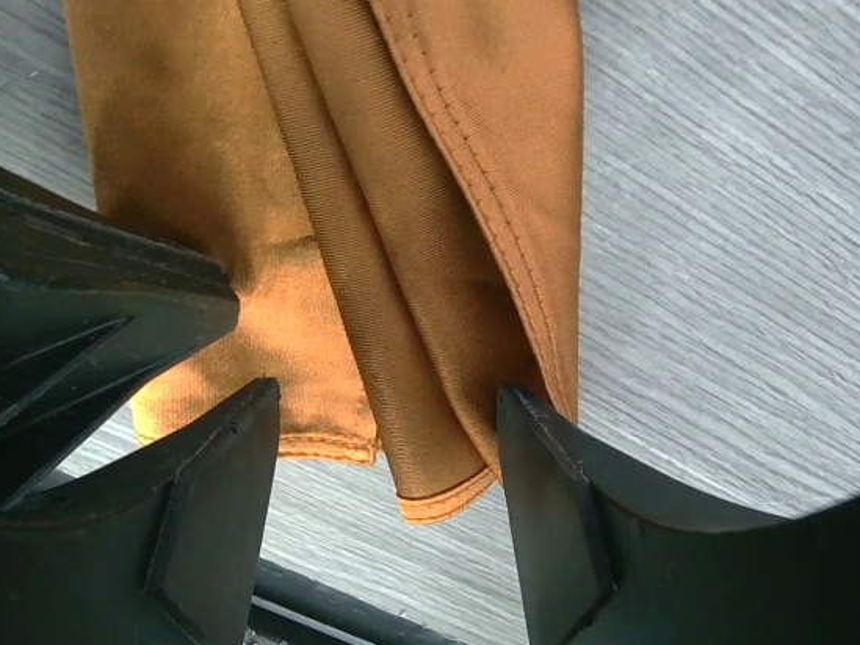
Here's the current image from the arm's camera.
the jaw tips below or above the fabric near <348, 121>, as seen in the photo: below
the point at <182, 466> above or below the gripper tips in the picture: below
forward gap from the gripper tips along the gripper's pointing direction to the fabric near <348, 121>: 3.0 cm
